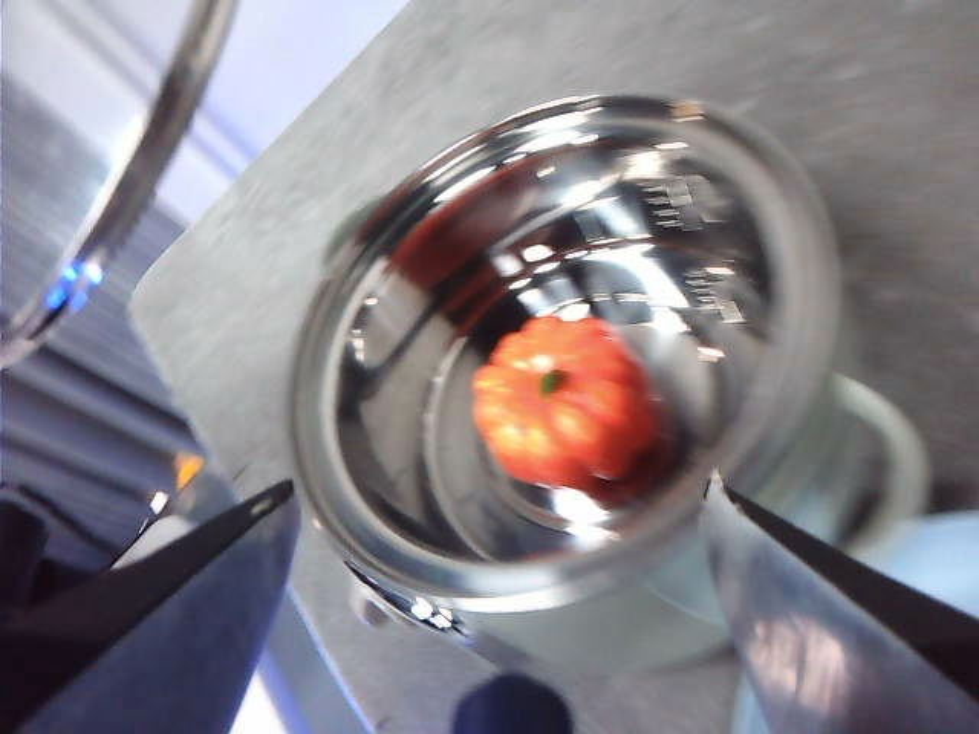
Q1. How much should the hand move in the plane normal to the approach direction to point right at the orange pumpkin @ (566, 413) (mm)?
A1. 27 mm right, 50 mm down

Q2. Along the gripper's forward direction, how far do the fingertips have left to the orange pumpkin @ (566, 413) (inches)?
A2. 5.7 in

